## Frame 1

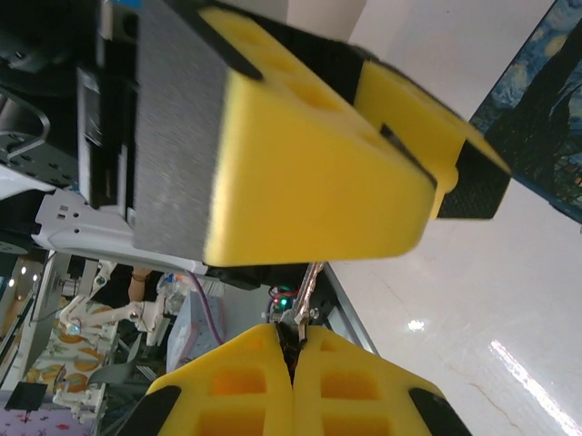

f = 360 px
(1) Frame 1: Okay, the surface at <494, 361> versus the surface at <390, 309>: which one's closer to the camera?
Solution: the surface at <494, 361>
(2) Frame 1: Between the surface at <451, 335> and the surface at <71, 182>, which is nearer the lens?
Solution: the surface at <71, 182>
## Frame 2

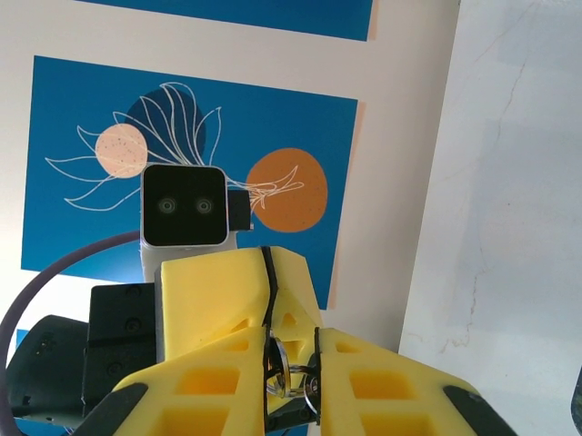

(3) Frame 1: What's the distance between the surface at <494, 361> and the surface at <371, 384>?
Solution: 23.8 centimetres
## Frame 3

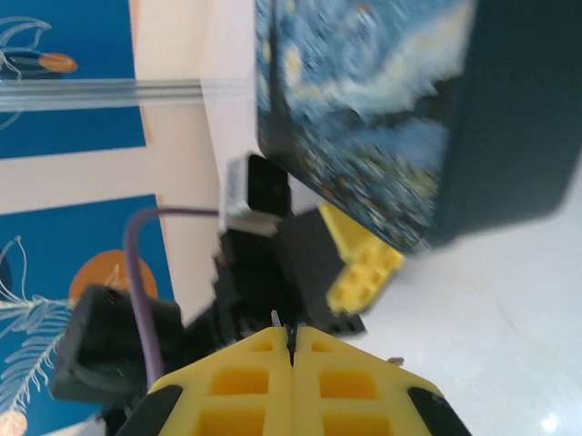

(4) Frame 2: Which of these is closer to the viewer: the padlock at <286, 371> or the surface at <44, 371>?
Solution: the padlock at <286, 371>
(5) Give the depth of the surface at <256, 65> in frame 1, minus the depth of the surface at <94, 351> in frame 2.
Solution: -7.9 centimetres
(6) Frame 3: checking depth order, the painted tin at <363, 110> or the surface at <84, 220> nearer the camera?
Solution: the painted tin at <363, 110>
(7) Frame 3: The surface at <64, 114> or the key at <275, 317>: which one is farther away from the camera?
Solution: the surface at <64, 114>
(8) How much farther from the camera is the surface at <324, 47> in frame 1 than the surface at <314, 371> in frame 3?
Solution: 6.0 centimetres
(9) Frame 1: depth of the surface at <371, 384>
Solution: 6.9 centimetres
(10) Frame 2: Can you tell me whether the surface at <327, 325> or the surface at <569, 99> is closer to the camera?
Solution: the surface at <569, 99>
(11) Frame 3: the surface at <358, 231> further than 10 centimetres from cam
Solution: yes
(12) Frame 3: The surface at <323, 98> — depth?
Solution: 16.1 centimetres
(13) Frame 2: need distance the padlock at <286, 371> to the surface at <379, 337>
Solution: 66.2 centimetres
